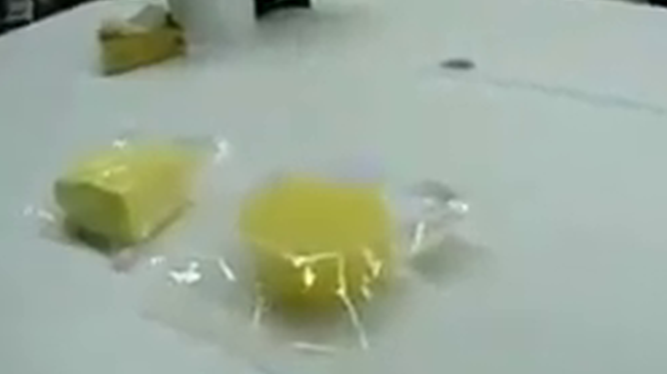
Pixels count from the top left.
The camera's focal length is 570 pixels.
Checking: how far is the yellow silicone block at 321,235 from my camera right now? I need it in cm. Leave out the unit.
28.4
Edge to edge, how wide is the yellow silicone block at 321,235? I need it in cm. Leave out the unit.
7.4
